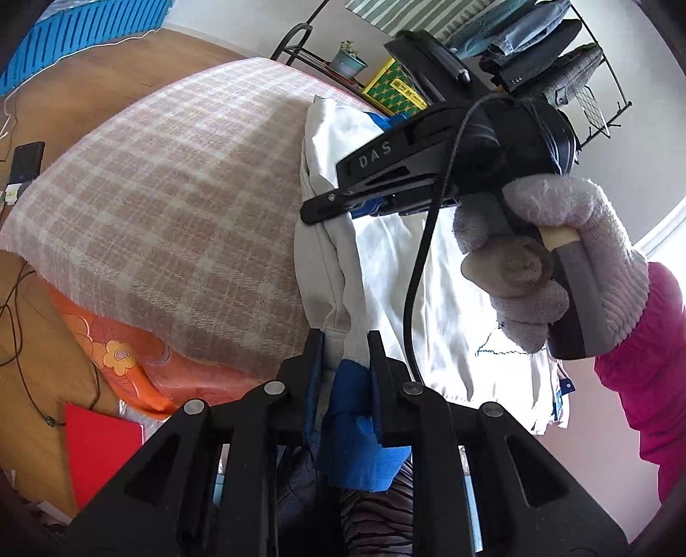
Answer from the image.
Q1. What distance separates the orange floral sheet at pixel (142, 364) from the camera?
A1. Looks like 246 millimetres.

Q2. Would you say the large white garment at pixel (386, 266) is behind the yellow box at pixel (392, 88), depth-wise, from the camera's view? Reply YES or NO.
A2. NO

Q3. depth from camera for the spot at pixel (435, 441)
A3. The depth is 53 millimetres.

Q4. How far does the potted plant at pixel (347, 60) lie from the point of view of this shot?
A4. The potted plant at pixel (347, 60) sits about 857 millimetres away.

